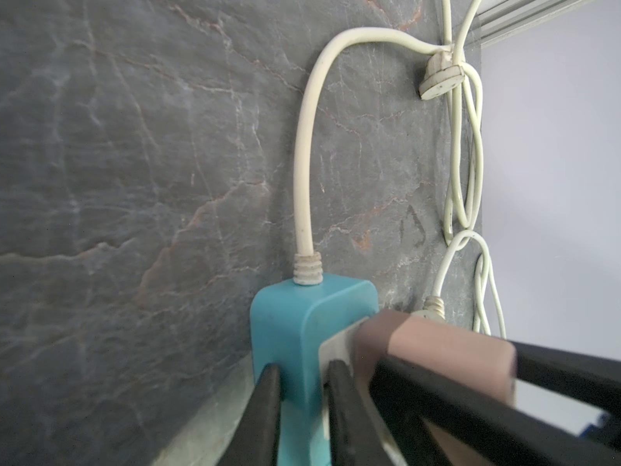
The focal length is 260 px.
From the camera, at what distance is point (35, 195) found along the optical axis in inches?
2.46

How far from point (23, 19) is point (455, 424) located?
0.144 m

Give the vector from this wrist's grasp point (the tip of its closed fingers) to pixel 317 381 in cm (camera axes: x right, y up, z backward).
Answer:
(0.8, 0.2, 0.5)

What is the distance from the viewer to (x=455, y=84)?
225 millimetres

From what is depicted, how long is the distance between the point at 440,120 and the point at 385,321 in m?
0.238

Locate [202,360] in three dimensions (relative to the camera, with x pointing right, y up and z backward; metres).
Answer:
(-0.039, -0.043, -0.093)

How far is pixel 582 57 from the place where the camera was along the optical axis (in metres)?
0.375

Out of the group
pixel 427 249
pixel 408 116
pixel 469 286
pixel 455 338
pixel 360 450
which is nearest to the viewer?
pixel 360 450

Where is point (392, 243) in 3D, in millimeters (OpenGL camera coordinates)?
(59, -7, -196)

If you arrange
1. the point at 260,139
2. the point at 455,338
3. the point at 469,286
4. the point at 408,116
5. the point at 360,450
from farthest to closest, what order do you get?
the point at 469,286, the point at 408,116, the point at 260,139, the point at 455,338, the point at 360,450

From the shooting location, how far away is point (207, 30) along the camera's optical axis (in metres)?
0.095

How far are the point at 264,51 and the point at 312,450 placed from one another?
145 mm

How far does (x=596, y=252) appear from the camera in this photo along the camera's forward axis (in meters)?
0.372

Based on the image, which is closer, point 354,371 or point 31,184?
point 31,184

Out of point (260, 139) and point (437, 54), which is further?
point (437, 54)

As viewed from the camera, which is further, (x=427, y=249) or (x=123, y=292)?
(x=427, y=249)

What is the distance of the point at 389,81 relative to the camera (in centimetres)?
19.3

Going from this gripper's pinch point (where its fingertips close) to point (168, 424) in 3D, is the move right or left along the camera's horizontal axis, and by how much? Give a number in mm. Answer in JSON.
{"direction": "left", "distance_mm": 42}

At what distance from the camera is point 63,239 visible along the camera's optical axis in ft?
0.218

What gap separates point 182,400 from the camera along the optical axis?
8.9 centimetres

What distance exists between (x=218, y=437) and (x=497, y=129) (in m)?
0.529

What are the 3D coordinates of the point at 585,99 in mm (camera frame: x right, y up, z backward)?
(376, 171, -374)

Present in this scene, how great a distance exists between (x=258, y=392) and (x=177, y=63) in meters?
0.103

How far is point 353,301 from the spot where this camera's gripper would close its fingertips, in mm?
35

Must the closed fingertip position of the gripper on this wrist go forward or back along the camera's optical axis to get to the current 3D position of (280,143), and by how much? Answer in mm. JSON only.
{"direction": "forward", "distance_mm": 25}

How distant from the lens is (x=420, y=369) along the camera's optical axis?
8.2 cm
